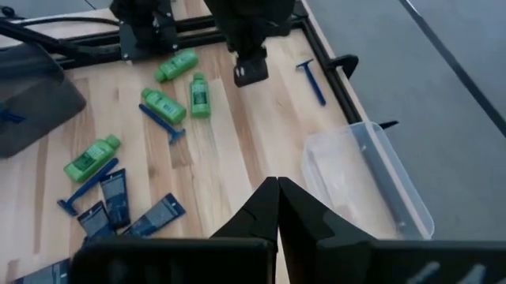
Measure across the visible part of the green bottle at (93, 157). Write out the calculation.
Real size ≈ 3.8 cm
Endpoints: (87, 150), (100, 166)
Apparent size = √((100 - 87)² + (166 - 150)²) = 21 px
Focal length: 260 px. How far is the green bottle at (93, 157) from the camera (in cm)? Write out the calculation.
Distance from the camera = focal length × real size / apparent size = 260 × 3.8 / 21 = 47.0 cm
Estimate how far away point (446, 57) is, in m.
1.855
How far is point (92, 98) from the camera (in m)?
0.534
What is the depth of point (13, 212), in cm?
42.9
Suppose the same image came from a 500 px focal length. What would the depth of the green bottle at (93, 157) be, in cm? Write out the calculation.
Distance from the camera = focal length × real size / apparent size = 500 × 3.8 / 21 = 90.5 cm
